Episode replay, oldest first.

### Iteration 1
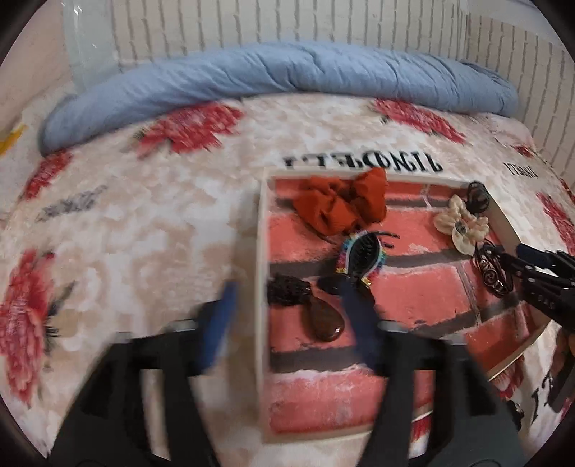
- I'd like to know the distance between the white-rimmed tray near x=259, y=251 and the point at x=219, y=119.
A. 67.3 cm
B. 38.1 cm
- B. 38.1 cm
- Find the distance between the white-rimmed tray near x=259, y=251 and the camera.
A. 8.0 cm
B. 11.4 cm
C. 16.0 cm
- C. 16.0 cm
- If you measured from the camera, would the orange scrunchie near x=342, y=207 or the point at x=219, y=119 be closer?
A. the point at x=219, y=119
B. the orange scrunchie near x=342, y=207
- B. the orange scrunchie near x=342, y=207

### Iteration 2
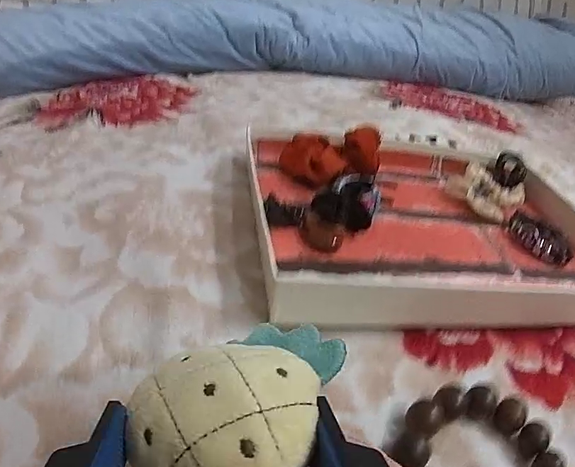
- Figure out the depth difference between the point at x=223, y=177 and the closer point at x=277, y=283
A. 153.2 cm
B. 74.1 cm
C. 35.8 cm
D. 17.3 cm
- D. 17.3 cm
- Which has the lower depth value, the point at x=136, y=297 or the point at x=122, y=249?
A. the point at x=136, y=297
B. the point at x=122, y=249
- A. the point at x=136, y=297

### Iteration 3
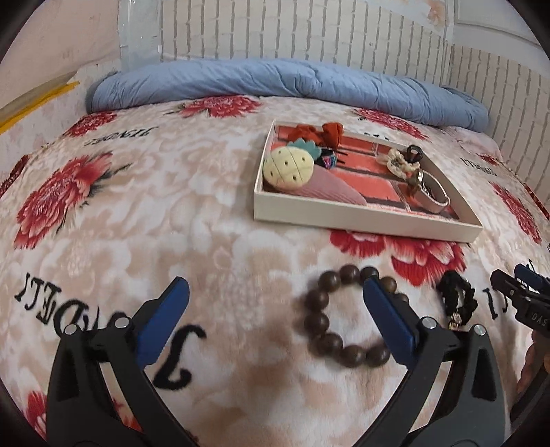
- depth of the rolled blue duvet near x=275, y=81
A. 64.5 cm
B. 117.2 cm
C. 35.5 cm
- A. 64.5 cm
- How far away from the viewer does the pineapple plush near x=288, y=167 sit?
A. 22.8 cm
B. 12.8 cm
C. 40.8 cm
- A. 22.8 cm
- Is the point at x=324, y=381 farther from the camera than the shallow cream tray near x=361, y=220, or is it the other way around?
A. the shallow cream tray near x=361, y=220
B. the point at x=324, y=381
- A. the shallow cream tray near x=361, y=220
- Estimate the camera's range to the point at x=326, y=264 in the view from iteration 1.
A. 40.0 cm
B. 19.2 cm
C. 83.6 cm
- B. 19.2 cm
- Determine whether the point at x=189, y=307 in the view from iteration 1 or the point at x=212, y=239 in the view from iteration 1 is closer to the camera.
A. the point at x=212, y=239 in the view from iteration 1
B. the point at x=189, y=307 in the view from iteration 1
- B. the point at x=189, y=307 in the view from iteration 1

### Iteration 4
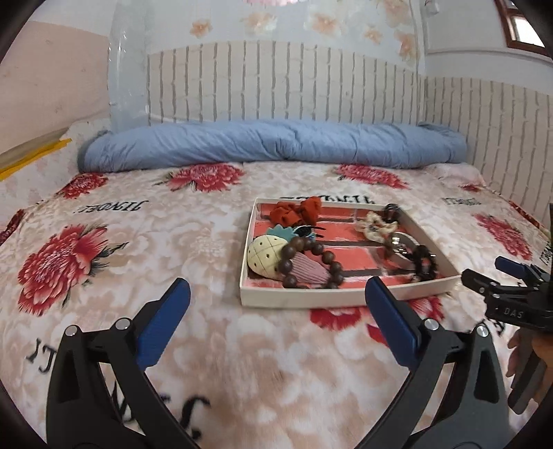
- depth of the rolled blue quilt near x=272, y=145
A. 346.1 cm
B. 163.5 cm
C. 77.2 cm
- C. 77.2 cm
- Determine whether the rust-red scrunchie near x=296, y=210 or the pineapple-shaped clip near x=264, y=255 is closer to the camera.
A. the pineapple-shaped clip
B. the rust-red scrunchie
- A. the pineapple-shaped clip
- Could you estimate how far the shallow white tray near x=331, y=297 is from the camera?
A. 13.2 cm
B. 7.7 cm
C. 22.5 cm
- C. 22.5 cm
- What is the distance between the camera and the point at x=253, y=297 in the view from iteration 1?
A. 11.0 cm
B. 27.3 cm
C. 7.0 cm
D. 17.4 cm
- D. 17.4 cm
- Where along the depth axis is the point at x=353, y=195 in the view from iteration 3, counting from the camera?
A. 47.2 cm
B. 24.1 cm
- B. 24.1 cm
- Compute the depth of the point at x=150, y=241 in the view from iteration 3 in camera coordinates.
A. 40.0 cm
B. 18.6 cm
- B. 18.6 cm
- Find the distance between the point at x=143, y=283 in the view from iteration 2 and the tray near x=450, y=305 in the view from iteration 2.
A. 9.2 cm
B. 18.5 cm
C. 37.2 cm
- B. 18.5 cm
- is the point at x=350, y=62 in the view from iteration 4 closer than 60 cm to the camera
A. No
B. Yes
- A. No
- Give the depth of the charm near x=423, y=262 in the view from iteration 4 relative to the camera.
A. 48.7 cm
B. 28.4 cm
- B. 28.4 cm
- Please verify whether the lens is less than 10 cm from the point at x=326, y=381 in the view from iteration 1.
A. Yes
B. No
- B. No
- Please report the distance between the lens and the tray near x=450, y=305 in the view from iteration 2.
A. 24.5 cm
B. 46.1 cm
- A. 24.5 cm
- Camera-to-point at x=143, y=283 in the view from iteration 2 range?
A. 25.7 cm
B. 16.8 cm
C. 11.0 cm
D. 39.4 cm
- A. 25.7 cm
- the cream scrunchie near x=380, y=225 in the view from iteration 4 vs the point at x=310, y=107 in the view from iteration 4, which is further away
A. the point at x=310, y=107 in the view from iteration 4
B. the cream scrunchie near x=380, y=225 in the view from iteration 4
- A. the point at x=310, y=107 in the view from iteration 4
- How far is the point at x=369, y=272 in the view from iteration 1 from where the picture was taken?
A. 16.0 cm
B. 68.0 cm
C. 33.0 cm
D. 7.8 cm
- A. 16.0 cm
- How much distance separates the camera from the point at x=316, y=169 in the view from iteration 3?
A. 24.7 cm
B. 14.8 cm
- A. 24.7 cm
